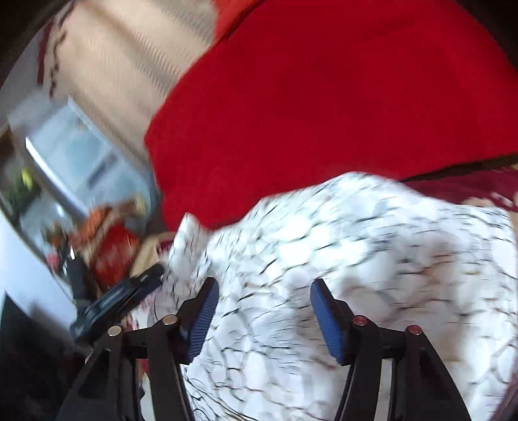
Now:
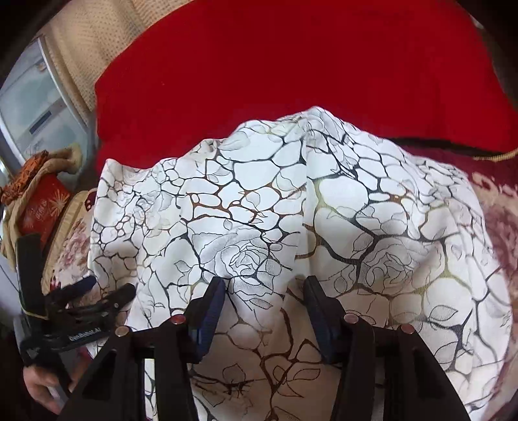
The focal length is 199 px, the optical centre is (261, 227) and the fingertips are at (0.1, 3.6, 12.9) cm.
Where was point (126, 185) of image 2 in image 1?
[203, 245]
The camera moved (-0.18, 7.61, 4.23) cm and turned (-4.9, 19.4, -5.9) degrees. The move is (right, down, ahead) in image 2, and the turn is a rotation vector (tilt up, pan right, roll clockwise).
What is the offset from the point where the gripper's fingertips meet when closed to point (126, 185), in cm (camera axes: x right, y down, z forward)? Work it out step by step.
Match in image 1: (203, 245)
Lens distortion: too large to triangulate
Estimated depth ~ 24.8 cm
Right of the camera ~ -20.6 cm
Down from the camera ~ -6.4 cm
From the fingertips = (right, down, depth) - fingertips = (-20.6, -6.4, 24.8) - (0.1, 3.6, 12.9) = (-20.7, -10.0, 11.9) cm
If I closed now, would that point be between the fingertips? no
